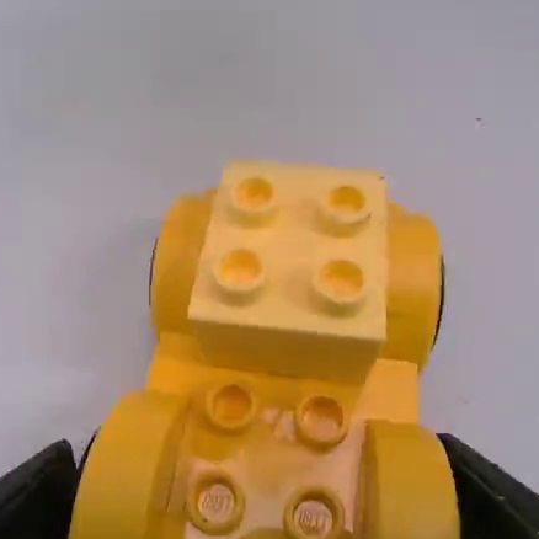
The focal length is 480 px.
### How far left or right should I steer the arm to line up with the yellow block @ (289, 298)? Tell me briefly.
Approximately 0.6 centimetres to the right.

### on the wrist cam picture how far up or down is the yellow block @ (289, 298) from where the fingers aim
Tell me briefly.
Roughly 3.6 centimetres up.

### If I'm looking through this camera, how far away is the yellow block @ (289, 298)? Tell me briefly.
I'd say 8.0 centimetres.

